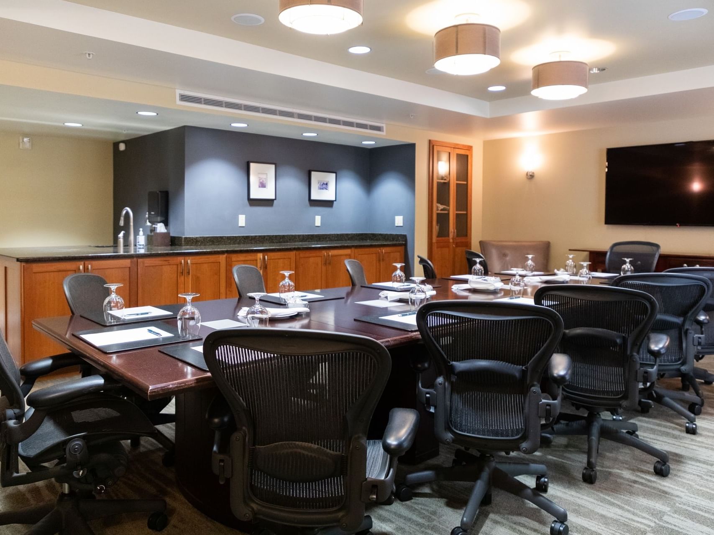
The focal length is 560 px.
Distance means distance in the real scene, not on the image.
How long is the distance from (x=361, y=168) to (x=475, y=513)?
595 cm

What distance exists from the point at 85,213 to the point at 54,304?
3.45 metres

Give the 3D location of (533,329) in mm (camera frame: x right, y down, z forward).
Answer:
(644, 227, 2061)

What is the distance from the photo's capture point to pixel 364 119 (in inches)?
249

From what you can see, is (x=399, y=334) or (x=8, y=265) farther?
(x=8, y=265)

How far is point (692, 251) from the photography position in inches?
245

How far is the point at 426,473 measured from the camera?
2.46 metres

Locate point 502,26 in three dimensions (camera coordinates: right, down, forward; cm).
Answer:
(103, -170, 398)

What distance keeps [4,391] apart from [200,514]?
940 millimetres

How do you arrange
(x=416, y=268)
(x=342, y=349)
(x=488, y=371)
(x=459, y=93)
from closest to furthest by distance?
(x=342, y=349) → (x=488, y=371) → (x=459, y=93) → (x=416, y=268)

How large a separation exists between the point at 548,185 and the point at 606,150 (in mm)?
859

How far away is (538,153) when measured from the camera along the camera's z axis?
754 cm

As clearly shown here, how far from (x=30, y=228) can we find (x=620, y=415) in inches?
273

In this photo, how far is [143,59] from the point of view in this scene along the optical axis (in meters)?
3.99

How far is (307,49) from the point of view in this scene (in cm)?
439

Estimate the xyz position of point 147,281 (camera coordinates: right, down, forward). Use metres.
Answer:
(-1.83, 0.13, 4.93)

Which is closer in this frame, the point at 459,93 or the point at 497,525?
the point at 497,525

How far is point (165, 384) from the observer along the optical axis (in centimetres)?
172

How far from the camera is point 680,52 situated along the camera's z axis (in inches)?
176

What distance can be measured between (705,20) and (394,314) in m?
3.02

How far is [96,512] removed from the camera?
2.13 meters

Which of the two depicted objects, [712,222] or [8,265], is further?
[712,222]

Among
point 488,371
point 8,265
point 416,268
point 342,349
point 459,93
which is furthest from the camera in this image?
point 416,268
